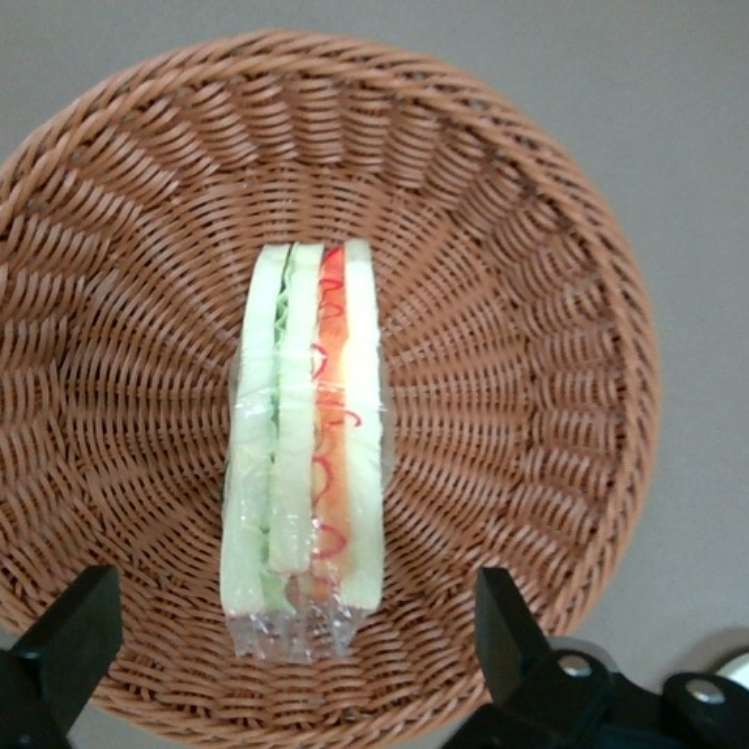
<question>Where does the sandwich lie, in cm, relative to the point between the gripper's closed fingertips? Use camera axes x right, y down, z forward.</question>
<answer>(-0.1, -3.1, 3.3)</answer>
